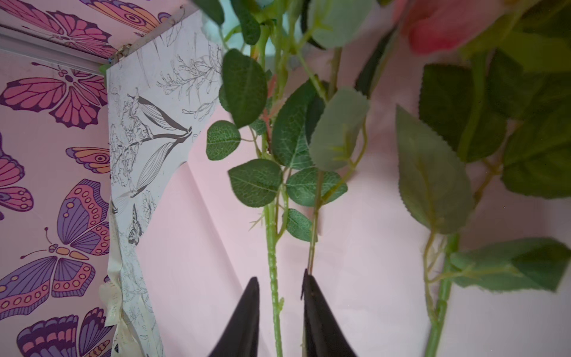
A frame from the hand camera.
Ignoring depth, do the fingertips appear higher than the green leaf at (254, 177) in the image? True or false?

false

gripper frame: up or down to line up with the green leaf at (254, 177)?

up

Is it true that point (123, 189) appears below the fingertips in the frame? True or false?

false

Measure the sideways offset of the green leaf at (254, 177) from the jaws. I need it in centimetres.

1.4 centimetres left

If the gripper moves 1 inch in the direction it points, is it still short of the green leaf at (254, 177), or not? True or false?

true

